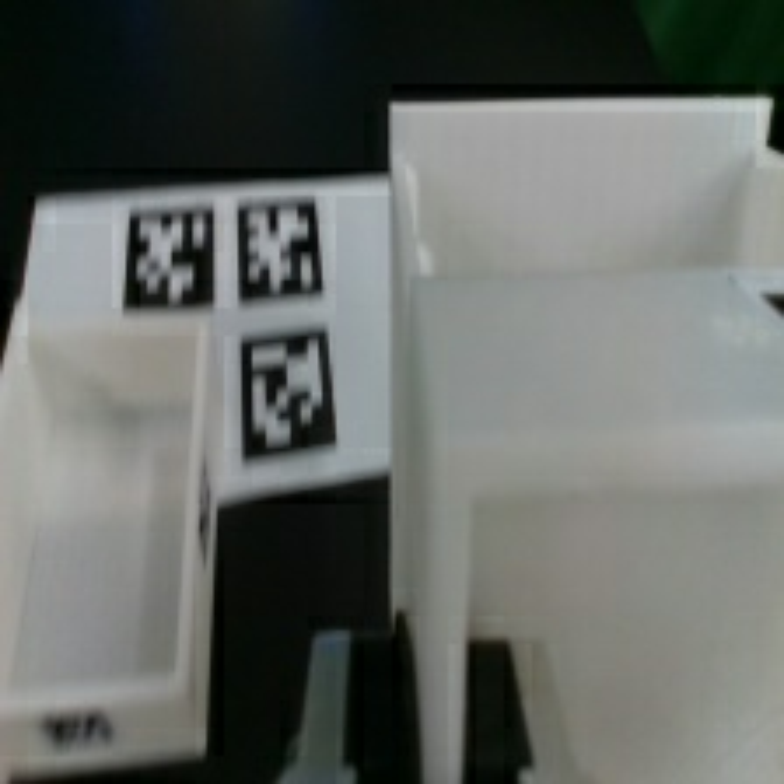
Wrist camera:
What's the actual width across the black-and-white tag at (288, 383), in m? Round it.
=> About 0.05 meters.
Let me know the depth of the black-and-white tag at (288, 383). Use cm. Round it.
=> About 30 centimeters.
